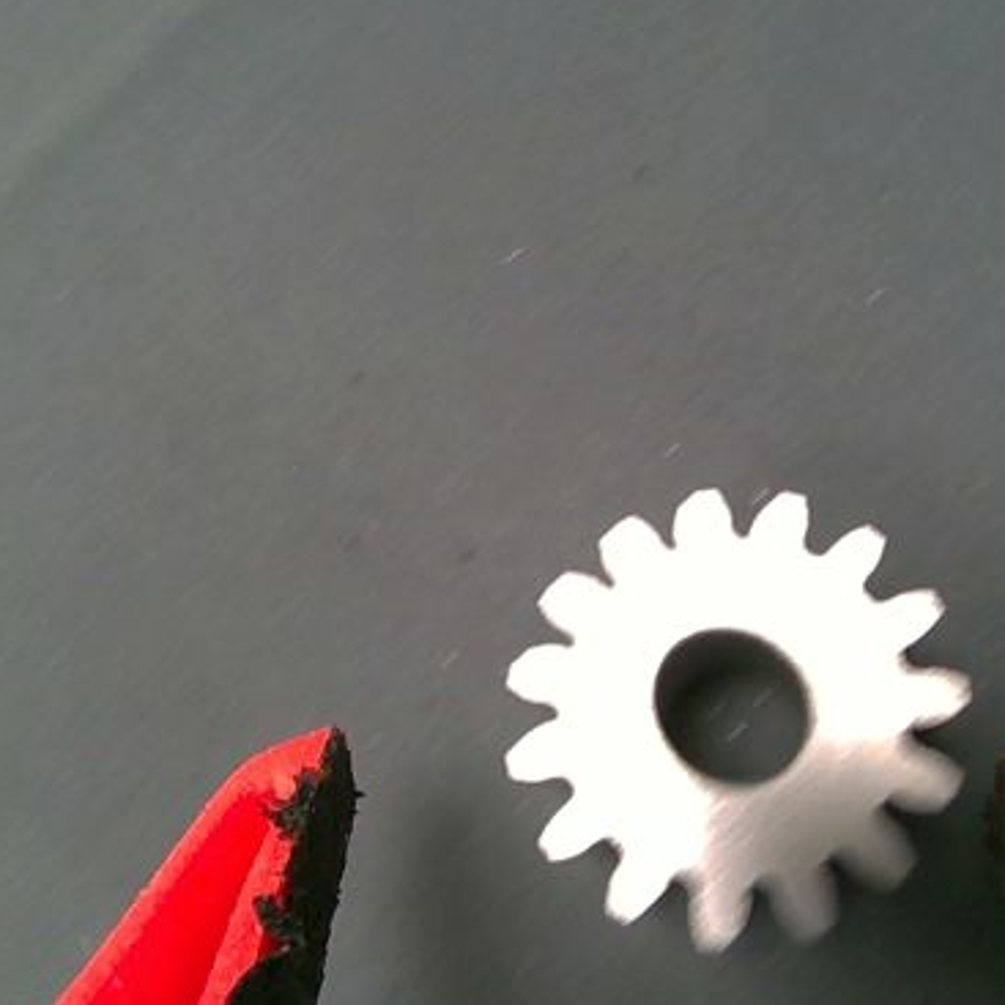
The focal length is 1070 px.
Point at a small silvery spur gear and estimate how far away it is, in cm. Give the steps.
Location: (699, 831)
Endpoints: (608, 580), (887, 886)
Apparent size = sqrt((887 - 608)^2 + (886 - 580)^2) = 414 px
True size: about 3.7 cm
Depth = focal length * true size / apparent size = 1070 * 3.7 / 414 = 9.6 cm
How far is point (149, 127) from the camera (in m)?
0.16
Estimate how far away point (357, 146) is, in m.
0.15
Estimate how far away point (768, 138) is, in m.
0.14
